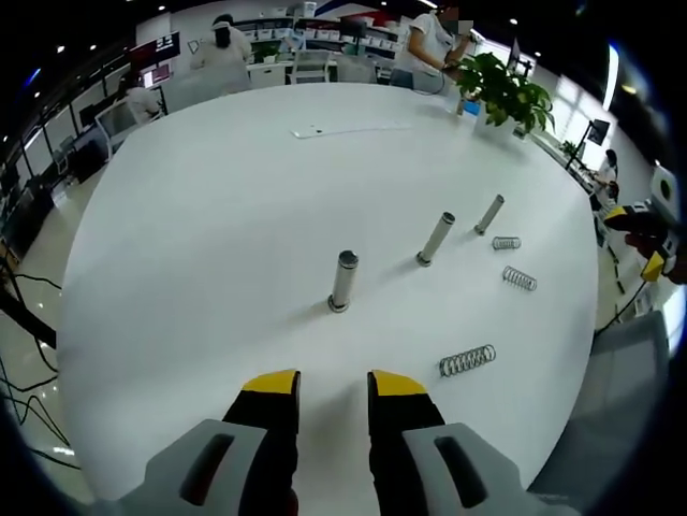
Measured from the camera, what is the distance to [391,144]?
1.184ft

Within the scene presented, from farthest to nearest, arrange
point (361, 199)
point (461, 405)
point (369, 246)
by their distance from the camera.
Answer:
point (361, 199)
point (369, 246)
point (461, 405)

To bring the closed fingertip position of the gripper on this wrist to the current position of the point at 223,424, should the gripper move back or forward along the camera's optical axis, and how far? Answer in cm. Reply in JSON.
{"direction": "back", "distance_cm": 5.8}

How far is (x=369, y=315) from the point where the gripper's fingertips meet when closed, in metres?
0.064

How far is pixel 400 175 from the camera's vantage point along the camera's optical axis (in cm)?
29.5

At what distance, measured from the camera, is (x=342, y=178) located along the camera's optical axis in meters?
0.273

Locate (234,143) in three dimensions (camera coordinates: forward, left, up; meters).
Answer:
(0.324, 0.180, 0.218)

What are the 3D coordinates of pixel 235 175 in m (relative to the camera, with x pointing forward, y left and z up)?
(0.265, 0.137, 0.124)

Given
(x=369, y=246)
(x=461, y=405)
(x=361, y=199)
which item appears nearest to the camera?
(x=461, y=405)

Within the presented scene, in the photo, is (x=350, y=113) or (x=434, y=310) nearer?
(x=434, y=310)

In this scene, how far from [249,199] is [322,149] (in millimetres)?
154

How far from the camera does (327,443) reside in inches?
4.55

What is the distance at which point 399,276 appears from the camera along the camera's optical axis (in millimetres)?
195

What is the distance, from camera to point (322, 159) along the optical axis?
300 mm

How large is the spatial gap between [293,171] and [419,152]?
0.781ft

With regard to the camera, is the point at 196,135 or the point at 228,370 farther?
the point at 196,135

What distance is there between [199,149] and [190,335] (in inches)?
13.54

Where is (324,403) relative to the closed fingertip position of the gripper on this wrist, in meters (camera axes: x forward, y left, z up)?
(0.016, 0.012, -0.031)

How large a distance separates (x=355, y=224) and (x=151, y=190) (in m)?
0.309

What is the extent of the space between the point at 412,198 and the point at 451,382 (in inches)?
8.44

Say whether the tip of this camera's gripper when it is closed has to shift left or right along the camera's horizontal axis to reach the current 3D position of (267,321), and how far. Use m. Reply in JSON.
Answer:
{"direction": "left", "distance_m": 0.056}

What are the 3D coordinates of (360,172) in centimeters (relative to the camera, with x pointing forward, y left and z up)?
(28.6, -3.0, 12.9)

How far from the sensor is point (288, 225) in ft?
0.717

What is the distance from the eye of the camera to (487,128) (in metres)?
0.530

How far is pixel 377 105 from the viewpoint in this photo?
0.537m

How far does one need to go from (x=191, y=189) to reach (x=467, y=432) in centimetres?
34.4

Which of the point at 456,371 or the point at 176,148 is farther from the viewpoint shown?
the point at 176,148
